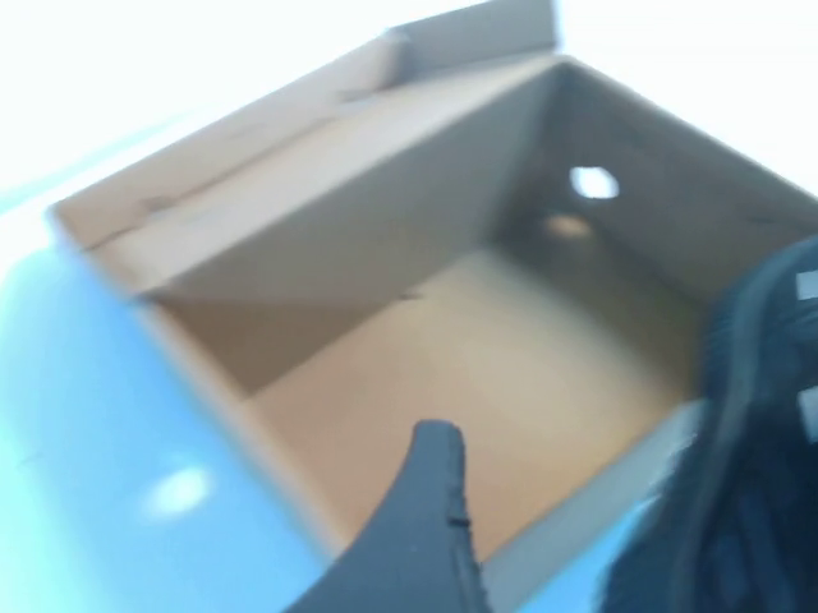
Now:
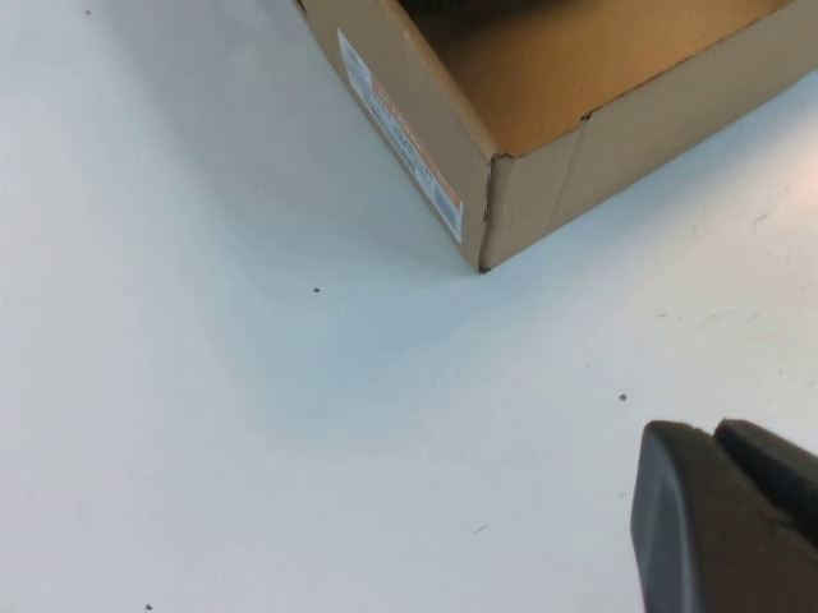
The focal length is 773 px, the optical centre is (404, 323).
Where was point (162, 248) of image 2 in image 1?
out of view
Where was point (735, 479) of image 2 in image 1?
on the gripper
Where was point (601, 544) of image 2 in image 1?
out of view
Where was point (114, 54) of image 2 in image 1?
[46, 507]
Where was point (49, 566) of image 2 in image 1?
out of view
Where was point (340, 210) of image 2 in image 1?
out of view
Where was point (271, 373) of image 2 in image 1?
out of view
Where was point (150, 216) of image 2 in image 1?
out of view
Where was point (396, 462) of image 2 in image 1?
out of view
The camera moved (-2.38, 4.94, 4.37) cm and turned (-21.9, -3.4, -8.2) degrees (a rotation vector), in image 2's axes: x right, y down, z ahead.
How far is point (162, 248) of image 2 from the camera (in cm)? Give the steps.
Match in image 1: out of view, so can't triangulate
Depth by eye: about 41.2 cm
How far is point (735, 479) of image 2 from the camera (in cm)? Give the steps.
Match in image 1: it moves with the camera, so can't triangulate
Depth by eye: about 9.3 cm
